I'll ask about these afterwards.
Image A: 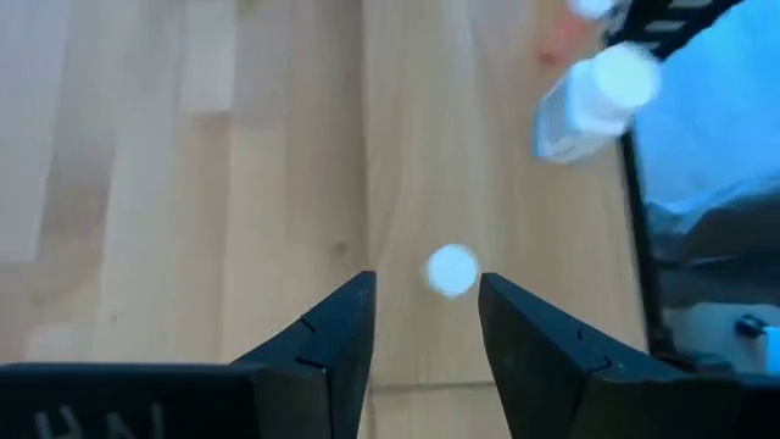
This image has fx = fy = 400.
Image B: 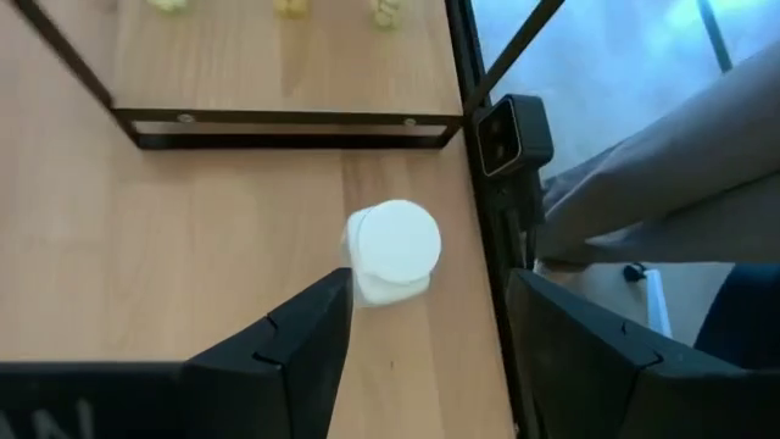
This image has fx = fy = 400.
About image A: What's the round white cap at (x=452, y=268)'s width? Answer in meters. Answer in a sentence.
I'd put it at 0.031 meters.
